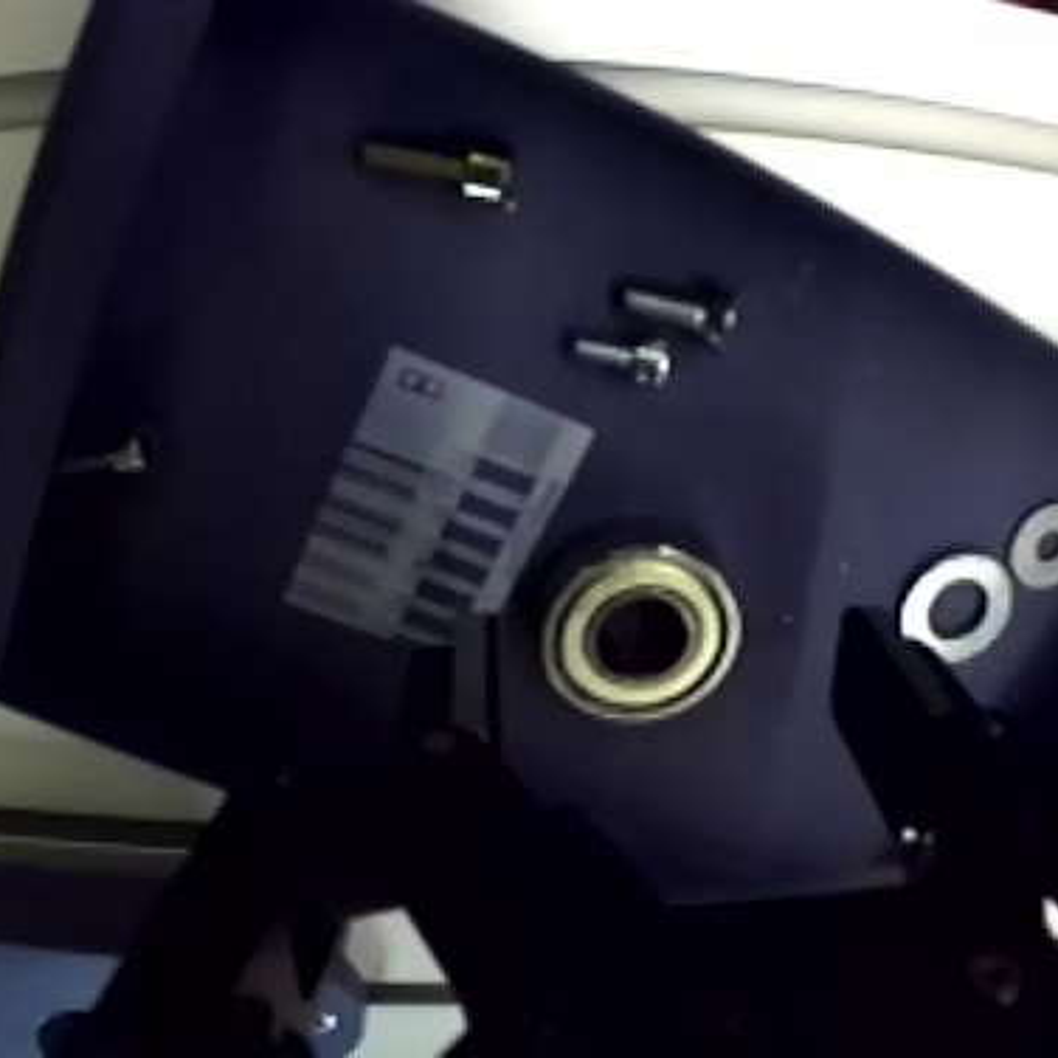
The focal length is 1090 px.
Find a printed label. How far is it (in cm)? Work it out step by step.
Location: (434, 507)
Endpoints: (337, 471), (530, 555)
Size in pixels = √((530 − 337)² + (555 − 471)²) = 210 px
Actual size ≈ 3.6 cm
Depth = focal length × actual size ÷ size in pixels = 1090 × 3.6 ÷ 210 = 18.7 cm
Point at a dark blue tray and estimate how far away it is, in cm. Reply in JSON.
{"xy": [229, 341], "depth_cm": 16.7}
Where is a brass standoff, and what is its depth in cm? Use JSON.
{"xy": [434, 170], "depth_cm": 15.0}
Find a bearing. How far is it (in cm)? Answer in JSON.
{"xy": [642, 640], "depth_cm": 18.5}
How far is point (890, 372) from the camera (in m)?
0.173
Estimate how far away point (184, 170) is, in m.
0.155
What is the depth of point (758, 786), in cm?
21.0
